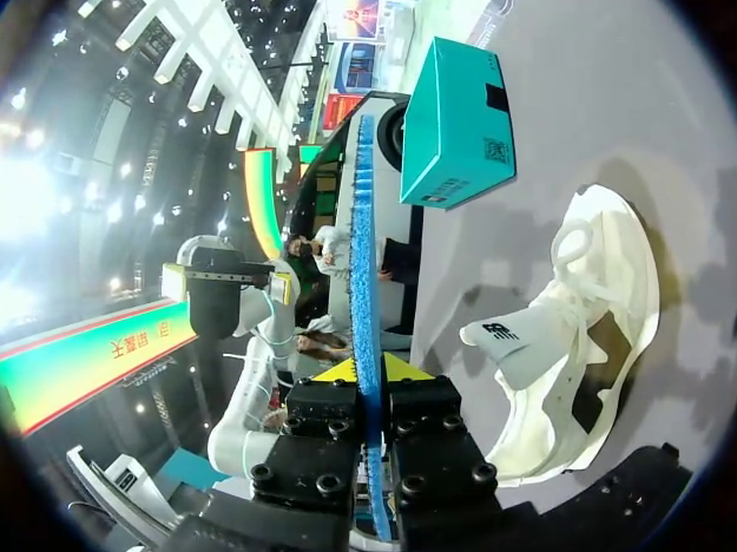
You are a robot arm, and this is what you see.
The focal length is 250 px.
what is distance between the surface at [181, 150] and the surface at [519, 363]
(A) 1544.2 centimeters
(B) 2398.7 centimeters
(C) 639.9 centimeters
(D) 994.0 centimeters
(C)
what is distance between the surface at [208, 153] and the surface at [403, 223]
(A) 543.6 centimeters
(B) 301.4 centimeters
(A)
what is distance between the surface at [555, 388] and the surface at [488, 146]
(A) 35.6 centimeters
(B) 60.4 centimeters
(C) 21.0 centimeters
(A)
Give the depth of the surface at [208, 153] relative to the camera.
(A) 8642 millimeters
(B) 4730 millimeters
(B)
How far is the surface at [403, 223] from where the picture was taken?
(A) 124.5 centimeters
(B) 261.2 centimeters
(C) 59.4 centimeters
(B)
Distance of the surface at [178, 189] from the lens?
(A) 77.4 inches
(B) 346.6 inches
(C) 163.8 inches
(C)
